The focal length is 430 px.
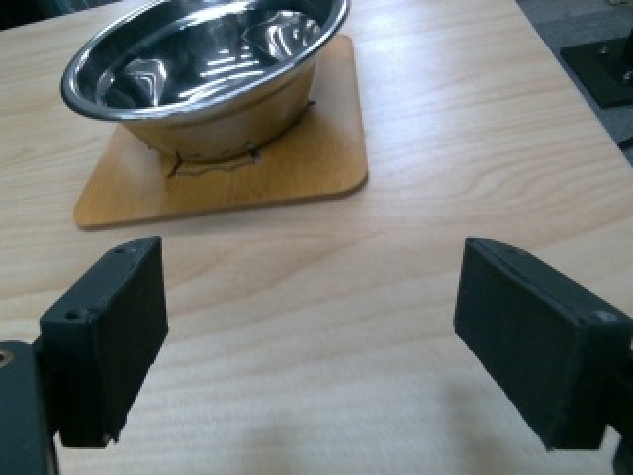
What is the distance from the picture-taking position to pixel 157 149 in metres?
0.197

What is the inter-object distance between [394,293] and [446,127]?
0.291 feet

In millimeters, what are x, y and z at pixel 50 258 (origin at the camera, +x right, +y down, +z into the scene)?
(-120, 9, 183)

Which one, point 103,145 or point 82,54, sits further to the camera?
point 103,145

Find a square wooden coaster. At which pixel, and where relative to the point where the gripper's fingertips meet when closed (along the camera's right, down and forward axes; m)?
(293,167), offset (-0.008, -0.039, 0.077)

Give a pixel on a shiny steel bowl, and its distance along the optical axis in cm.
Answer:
(204, 52), 24.0 cm

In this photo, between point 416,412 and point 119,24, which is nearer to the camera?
point 416,412

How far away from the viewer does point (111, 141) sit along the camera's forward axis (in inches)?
9.11

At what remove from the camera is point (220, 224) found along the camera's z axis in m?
0.179

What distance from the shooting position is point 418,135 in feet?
0.636

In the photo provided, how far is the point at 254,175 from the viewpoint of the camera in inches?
7.47

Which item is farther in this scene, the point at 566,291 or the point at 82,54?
the point at 82,54

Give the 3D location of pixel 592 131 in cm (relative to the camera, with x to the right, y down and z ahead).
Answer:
(10.7, -4.1, 17.8)

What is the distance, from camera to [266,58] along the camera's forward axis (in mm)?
237

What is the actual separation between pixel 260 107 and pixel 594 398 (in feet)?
0.476

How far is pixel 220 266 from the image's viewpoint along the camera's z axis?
0.537ft

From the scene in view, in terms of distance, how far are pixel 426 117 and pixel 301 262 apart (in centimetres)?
9.4

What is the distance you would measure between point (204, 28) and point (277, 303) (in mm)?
174

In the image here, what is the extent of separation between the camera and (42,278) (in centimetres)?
17.5
